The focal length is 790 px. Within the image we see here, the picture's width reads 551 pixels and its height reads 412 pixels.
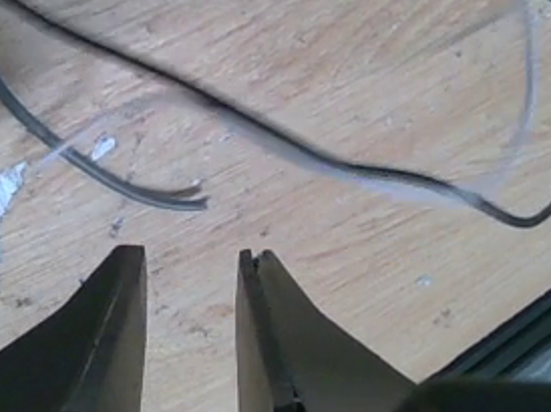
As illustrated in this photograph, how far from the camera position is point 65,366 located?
3.39 inches

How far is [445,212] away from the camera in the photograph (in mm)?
307

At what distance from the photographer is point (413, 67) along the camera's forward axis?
0.795 ft

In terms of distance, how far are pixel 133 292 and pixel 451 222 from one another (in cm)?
20.7

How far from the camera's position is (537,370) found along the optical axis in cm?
48.2

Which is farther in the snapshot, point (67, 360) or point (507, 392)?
point (67, 360)

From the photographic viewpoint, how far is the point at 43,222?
177mm

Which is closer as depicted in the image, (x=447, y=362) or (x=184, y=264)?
(x=184, y=264)

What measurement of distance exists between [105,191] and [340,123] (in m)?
0.08

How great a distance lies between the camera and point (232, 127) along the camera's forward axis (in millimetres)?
203

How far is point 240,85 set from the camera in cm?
19.7

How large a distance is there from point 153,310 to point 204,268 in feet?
0.06

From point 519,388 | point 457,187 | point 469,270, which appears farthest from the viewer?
point 469,270

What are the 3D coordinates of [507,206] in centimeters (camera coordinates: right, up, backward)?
(9.6, 0.0, -34.2)

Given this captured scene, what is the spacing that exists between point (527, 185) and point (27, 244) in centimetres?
23.4

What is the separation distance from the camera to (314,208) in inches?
9.75

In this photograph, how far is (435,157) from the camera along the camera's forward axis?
280mm

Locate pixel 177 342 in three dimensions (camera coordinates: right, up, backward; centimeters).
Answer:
(-3.0, -4.1, -23.8)

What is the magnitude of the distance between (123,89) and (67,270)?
0.05m

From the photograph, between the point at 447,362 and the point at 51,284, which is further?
the point at 447,362

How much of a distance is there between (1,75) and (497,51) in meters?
0.18

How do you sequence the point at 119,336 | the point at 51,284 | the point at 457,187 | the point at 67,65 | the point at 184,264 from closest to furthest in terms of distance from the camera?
the point at 119,336 → the point at 67,65 → the point at 51,284 → the point at 184,264 → the point at 457,187

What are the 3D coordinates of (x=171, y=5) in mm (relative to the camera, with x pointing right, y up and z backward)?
(-23, 44, -169)
